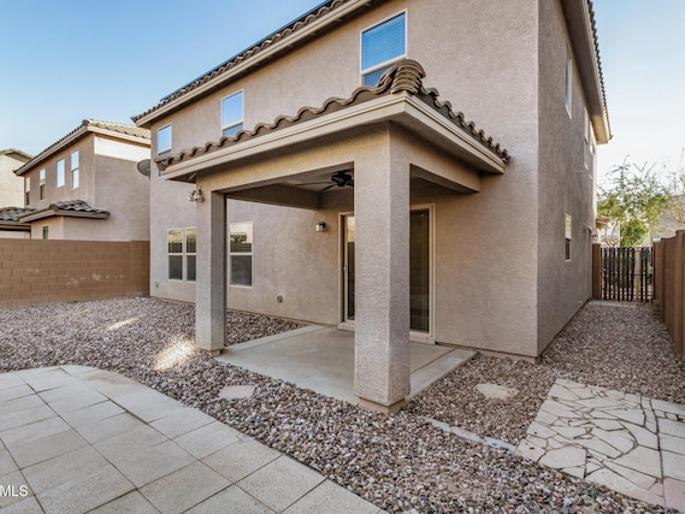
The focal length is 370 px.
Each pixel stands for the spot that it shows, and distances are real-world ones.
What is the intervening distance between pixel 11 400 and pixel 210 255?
317 centimetres

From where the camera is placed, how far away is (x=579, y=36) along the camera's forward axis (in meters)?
8.81

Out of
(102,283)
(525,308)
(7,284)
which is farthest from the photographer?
(102,283)

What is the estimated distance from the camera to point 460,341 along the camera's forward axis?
6832mm

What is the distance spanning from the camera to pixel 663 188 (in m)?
21.4

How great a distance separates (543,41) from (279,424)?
726 cm

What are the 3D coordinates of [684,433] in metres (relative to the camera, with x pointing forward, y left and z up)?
(3.99, -3.56, -1.85)

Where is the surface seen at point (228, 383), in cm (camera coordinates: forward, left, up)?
(510, 162, -178)

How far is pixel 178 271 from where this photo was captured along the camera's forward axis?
1278 centimetres

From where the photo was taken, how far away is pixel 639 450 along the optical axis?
3648 mm

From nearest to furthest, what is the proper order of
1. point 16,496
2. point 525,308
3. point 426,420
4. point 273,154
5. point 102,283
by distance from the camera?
point 16,496
point 426,420
point 273,154
point 525,308
point 102,283

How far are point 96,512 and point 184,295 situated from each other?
1053 centimetres

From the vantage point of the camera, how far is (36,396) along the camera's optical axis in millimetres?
4566

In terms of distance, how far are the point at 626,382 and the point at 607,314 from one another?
6.63m

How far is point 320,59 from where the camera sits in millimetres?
8626

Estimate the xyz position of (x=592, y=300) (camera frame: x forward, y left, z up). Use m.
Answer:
(14.52, -9.59, -1.66)

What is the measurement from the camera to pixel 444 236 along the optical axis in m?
6.95

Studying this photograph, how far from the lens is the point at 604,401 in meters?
4.85

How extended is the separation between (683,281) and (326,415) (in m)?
6.74

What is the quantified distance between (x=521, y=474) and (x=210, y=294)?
5077mm

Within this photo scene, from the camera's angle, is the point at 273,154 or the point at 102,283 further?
the point at 102,283

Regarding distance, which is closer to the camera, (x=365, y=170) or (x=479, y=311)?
(x=365, y=170)

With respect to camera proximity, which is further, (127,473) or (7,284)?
(7,284)
